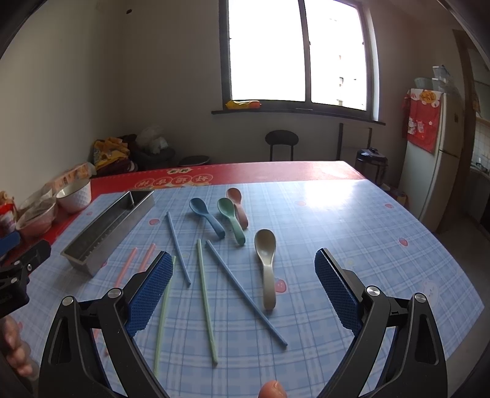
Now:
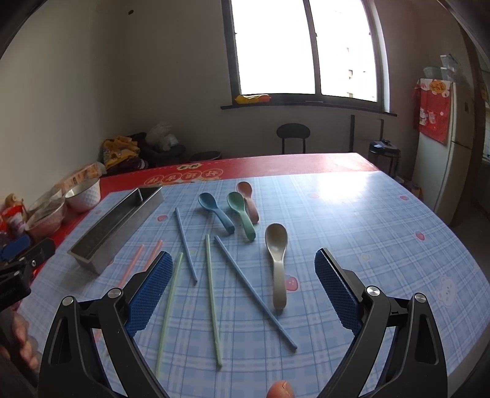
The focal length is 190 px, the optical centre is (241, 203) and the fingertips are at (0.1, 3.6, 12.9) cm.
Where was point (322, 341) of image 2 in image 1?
[310, 339]
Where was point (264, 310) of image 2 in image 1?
[255, 311]
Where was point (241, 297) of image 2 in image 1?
[233, 298]
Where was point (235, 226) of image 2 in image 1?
[226, 231]
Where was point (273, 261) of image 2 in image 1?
[262, 265]
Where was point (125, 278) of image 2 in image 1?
[120, 280]
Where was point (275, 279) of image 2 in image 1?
[265, 281]
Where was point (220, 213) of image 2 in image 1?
[210, 218]
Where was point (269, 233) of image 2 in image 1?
[258, 238]
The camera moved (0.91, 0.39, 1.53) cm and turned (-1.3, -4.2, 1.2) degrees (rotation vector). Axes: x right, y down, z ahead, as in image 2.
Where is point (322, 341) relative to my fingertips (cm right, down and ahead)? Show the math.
Match in image 1: (310, 339)
Lens distortion: too large to triangulate
Depth by eye ≈ 15.2 cm
Right of the camera ≈ 8.7 cm
Down from the camera ≈ 15.0 cm
From the fingertips = (right, down, depth) - fingertips = (8.7, 15.0, 15.2) - (0.1, 3.6, 12.9) = (8.6, 11.4, 2.3) cm
Between the fingers? no
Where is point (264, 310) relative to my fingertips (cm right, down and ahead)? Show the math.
Match in image 1: (255, 311)
Lens distortion: too large to triangulate
Depth by eye ≈ 20.0 cm
Right of the camera ≈ 2.7 cm
Down from the camera ≈ 12.9 cm
From the fingertips = (right, down, depth) - fingertips = (2.7, 12.9, 20.0) - (0.1, 3.6, 12.9) = (2.6, 9.3, 7.1) cm
Between the fingers? no
